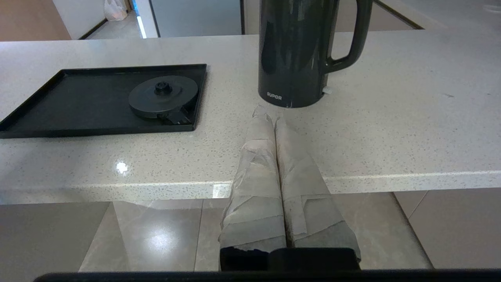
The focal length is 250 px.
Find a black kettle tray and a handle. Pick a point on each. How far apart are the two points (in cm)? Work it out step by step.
Black kettle tray: pixel (77, 107), depth ≈ 47.8 cm
Handle: pixel (339, 64), depth ≈ 43.7 cm
Difference in the image plane ≈ 49.1 cm
Depth difference = 47.8 - 43.7 = 4.1 cm
Distance = √(difference in the image plane² + depth difference²) = √(49.1² + 4.1²) = 49.3 cm
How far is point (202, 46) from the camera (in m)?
0.684
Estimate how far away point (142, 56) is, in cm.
64.0
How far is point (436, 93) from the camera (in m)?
0.518
